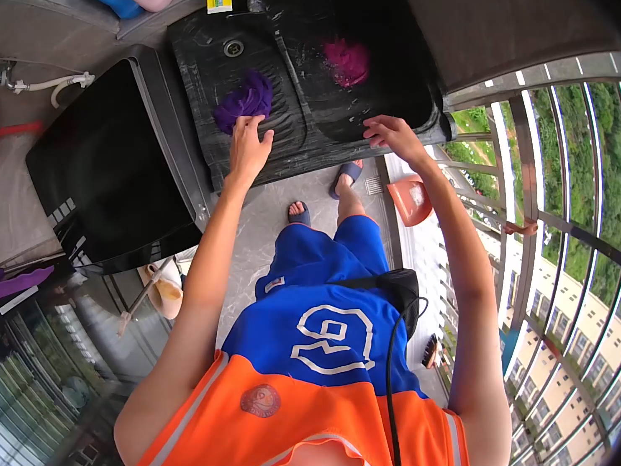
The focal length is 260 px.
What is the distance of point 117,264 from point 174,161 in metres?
0.686

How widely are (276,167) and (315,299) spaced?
346 millimetres

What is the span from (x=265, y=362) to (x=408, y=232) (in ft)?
4.251

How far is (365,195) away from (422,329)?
3.315 feet

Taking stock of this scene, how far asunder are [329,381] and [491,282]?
11.29 inches

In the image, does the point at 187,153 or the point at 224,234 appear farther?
the point at 187,153

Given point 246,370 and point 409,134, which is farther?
point 409,134

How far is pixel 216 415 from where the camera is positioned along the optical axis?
0.559 ft

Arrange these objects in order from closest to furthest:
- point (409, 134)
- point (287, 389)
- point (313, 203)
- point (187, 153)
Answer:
1. point (287, 389)
2. point (409, 134)
3. point (187, 153)
4. point (313, 203)

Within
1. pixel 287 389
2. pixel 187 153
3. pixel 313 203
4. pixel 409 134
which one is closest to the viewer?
pixel 287 389

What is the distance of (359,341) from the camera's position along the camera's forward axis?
0.357 meters

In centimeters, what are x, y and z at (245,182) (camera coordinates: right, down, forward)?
(-10.9, -8.6, 42.2)

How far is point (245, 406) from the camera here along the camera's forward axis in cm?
18.9

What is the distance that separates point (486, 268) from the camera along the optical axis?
12.88 inches

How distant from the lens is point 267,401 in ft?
0.658

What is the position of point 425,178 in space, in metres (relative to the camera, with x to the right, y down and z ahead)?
(0.192, -0.089, 0.389)

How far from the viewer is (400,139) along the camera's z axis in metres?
0.391

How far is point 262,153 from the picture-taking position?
445mm

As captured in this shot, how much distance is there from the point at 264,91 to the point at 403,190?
965 mm

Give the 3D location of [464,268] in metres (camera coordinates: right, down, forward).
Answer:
(0.235, 0.051, 0.338)

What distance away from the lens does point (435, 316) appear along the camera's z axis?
1573mm

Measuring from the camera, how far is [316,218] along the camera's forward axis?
1.465 m
